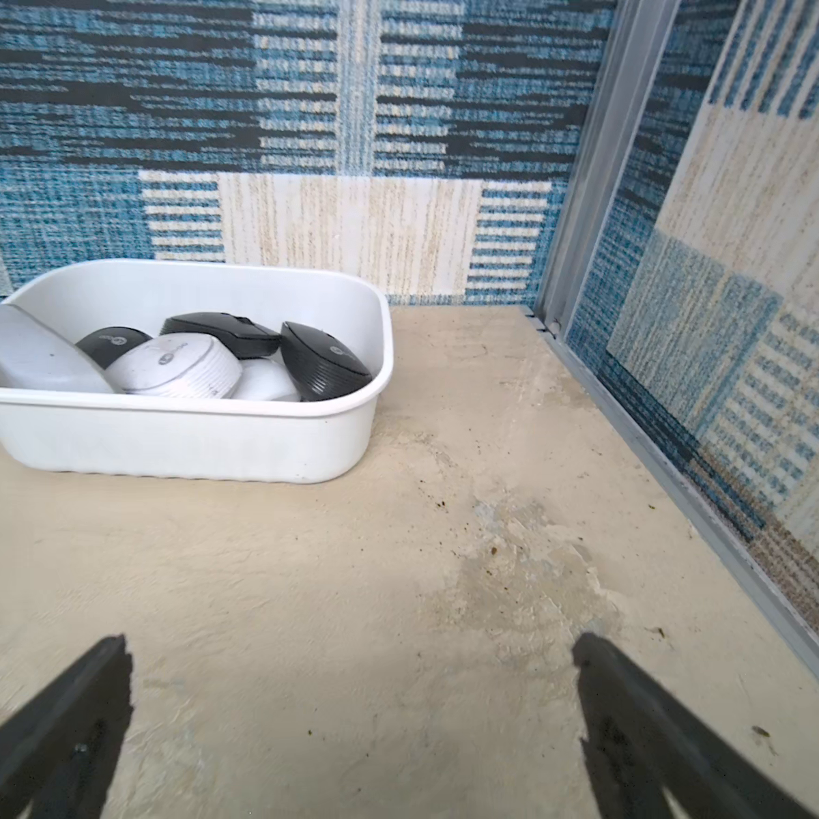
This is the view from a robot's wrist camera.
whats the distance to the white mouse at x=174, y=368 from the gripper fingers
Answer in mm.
About 207 millimetres.
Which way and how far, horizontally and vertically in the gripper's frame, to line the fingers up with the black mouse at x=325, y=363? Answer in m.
You'd move 0.021 metres left and 0.023 metres down.
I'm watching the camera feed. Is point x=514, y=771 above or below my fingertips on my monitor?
Point x=514, y=771 appears below the fingertips in the 2D image.
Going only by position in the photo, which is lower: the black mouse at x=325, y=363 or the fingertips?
In the photo, the fingertips appear lower than the black mouse at x=325, y=363.
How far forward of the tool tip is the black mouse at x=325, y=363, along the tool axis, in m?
Looks like 0.215 metres.
